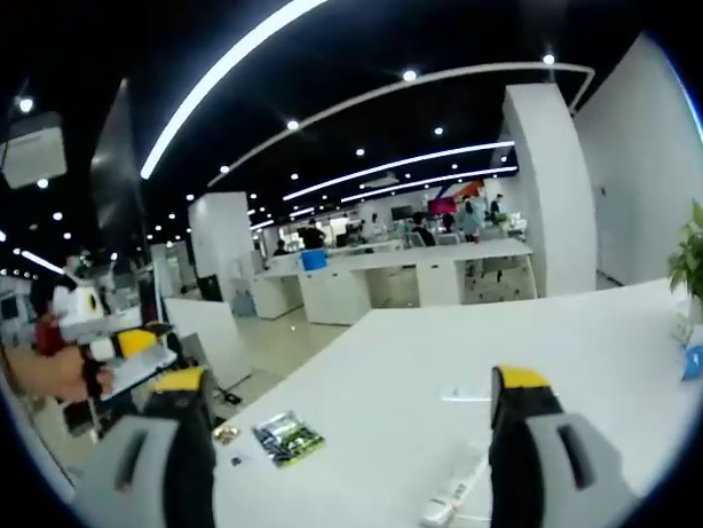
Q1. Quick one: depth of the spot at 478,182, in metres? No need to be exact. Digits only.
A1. 5.1

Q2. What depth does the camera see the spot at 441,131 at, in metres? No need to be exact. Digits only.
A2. 3.5

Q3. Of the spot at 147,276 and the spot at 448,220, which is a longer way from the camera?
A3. spot at 448,220

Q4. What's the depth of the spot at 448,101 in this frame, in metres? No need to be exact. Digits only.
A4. 2.6

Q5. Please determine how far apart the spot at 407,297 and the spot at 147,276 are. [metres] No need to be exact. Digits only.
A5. 3.5

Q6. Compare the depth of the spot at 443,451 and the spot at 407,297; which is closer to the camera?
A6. spot at 443,451

